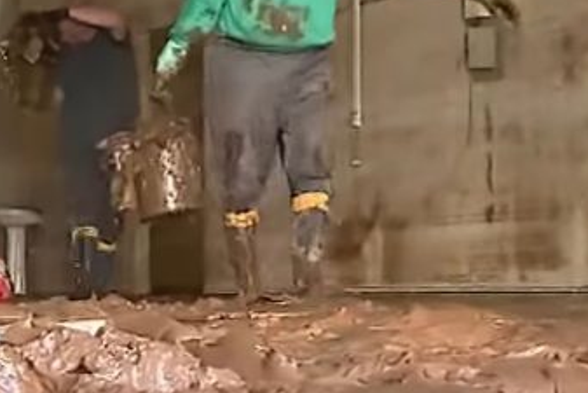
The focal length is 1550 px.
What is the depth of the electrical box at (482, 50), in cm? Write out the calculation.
Endpoints: (482, 23), (482, 71)
Physical size ≈ 20.4 cm
Size in pixels = 71 - 23 = 48 px
Distance from the camera = focal length × physical size / size in pixels = 1550 × 20.4 / 48 = 658.7 cm
